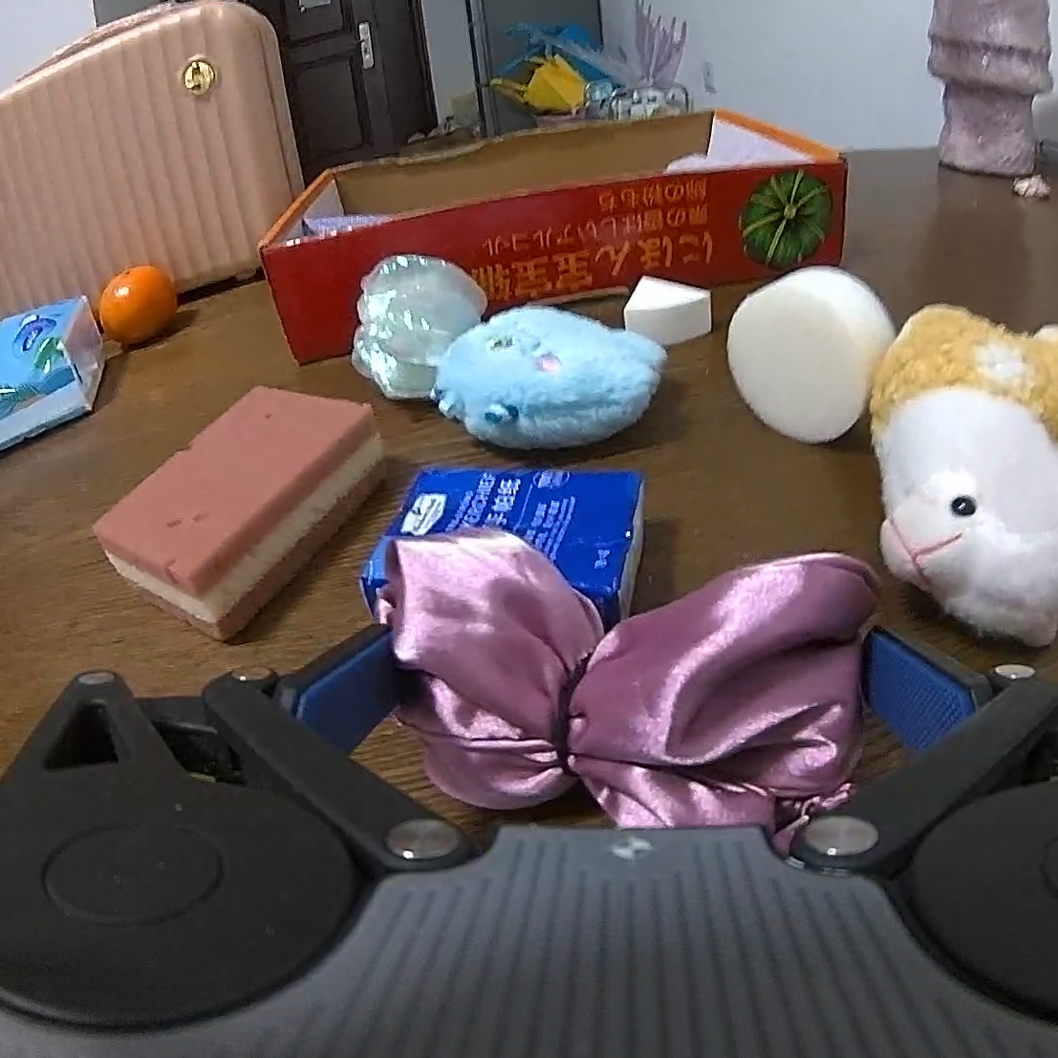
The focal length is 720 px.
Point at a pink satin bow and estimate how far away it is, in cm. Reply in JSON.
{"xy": [628, 694], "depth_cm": 12.1}
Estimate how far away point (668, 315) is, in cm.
33.8
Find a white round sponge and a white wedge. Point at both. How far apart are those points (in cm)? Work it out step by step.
White round sponge: pixel (806, 365), depth ≈ 24.9 cm
White wedge: pixel (666, 308), depth ≈ 33.6 cm
Difference in the image plane ≈ 6.0 cm
Depth difference = 33.6 - 24.9 = 8.7 cm
Straight-line distance = √(difference in the image plane² + depth difference²) = √(6.0² + 8.7²) = 10.6 cm
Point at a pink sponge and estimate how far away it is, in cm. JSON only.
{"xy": [248, 494], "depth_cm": 21.5}
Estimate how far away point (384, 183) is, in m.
0.525
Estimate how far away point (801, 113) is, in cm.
141.9
